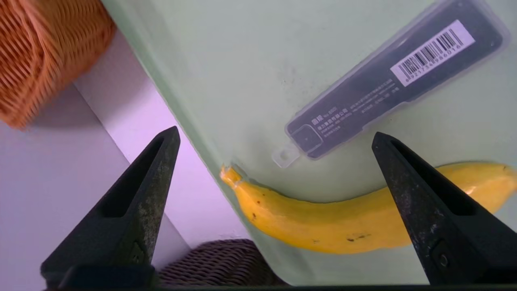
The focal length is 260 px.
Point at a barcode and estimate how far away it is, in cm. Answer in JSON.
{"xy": [453, 39], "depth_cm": 12.2}
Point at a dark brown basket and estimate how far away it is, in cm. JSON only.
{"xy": [225, 263], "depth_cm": 28.2}
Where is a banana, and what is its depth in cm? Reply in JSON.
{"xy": [356, 225], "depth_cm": 17.8}
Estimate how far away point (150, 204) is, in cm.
8.6
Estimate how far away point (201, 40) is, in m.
0.21
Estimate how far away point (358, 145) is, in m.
0.19
